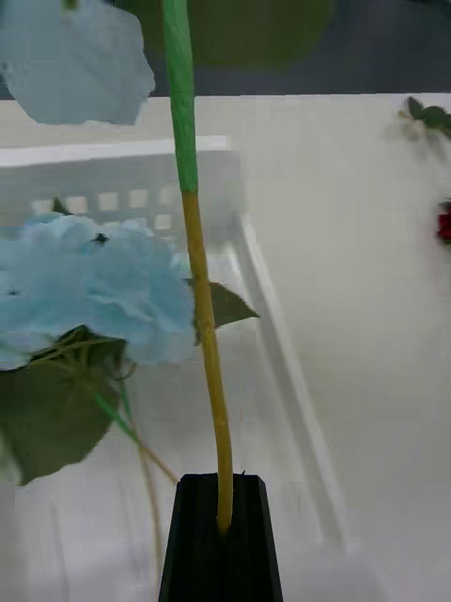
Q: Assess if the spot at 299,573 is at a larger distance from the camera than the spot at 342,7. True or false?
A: false
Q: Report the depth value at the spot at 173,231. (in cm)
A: about 35.9 centimetres
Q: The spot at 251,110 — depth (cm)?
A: about 47.2 centimetres
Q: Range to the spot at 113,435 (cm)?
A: about 31.2 centimetres
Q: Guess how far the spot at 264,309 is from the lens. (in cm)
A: about 35.9 centimetres
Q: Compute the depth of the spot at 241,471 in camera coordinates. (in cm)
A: about 32.9 centimetres
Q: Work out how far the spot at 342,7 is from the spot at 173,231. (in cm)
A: about 216.0 centimetres
